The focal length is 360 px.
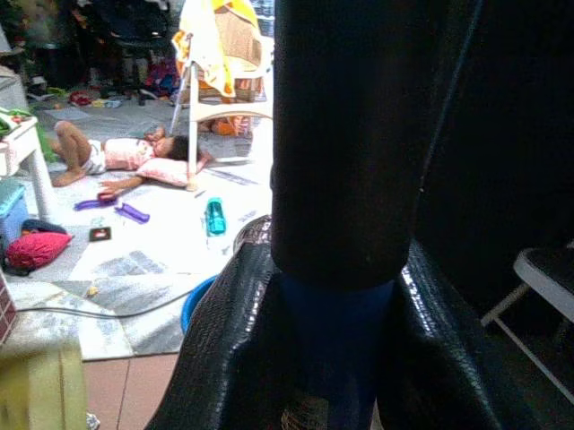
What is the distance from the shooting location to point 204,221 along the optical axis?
60.69 inches

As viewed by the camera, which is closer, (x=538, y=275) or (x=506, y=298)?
(x=538, y=275)

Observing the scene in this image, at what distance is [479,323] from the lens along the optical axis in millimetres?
60

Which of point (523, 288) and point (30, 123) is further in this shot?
point (30, 123)

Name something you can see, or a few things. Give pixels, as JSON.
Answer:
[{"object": "yellow cloth", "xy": [214, 37]}]

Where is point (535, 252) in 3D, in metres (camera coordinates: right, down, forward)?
(0.570, 0.095, 0.836)

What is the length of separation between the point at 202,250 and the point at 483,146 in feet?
3.25

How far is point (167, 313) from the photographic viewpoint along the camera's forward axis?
111.3 cm

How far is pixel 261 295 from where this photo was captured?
61 millimetres

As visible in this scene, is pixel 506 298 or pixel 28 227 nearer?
pixel 506 298

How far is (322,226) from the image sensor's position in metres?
0.06

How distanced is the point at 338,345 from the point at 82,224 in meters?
1.59

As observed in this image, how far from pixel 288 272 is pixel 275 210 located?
0.01 m

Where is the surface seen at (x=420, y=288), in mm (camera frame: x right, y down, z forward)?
(23, 13, 62)

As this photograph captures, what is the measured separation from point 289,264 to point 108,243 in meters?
1.46

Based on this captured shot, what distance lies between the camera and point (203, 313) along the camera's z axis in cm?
6.2

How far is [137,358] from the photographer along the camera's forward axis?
3.200 feet

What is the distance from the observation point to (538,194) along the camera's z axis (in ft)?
2.98
